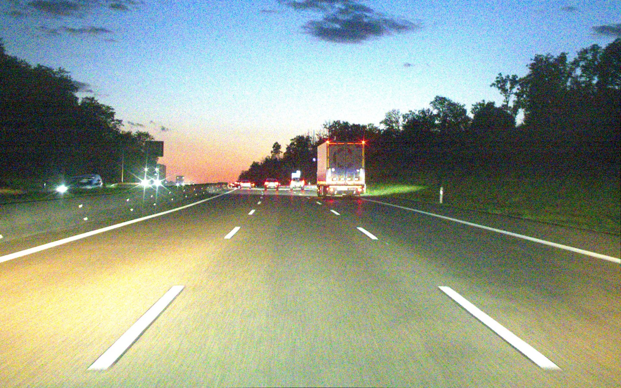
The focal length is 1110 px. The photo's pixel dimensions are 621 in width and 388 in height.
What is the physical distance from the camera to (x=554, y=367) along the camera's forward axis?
840 cm

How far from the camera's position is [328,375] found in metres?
8.08

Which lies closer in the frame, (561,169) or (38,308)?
(38,308)

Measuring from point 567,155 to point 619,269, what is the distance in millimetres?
48385

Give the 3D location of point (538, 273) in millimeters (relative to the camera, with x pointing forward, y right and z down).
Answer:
(16036, 3325, 1195)

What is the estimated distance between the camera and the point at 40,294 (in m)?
13.2

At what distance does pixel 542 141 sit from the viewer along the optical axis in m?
78.0

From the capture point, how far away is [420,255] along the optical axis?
1893cm

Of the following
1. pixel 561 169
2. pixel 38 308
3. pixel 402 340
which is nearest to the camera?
pixel 402 340

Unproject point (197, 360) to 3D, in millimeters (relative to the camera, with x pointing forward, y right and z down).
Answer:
(8753, -878, 1334)

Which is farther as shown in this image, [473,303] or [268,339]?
[473,303]

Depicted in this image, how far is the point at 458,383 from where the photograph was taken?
7.79 m

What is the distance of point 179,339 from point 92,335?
2.68 feet

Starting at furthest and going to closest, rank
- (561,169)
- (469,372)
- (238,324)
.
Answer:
(561,169)
(238,324)
(469,372)

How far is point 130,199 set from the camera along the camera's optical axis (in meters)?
42.7

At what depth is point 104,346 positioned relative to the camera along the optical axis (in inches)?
369

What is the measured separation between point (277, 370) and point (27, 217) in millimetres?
19146

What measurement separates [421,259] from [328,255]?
191 centimetres

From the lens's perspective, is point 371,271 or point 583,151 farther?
point 583,151

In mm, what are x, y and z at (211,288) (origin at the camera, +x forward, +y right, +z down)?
(13912, -1216, 1225)

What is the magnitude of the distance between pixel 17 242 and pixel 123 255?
4.11 meters

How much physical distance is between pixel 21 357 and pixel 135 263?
8.65 metres

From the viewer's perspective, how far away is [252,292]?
13.6 meters
